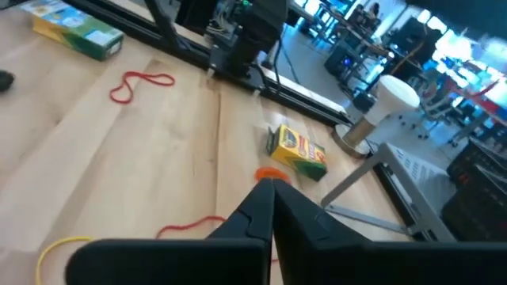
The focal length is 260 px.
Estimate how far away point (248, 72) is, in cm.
55.9
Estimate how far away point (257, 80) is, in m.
0.57
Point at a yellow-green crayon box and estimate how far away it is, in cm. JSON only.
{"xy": [299, 153], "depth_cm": 42.4}
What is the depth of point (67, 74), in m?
0.33
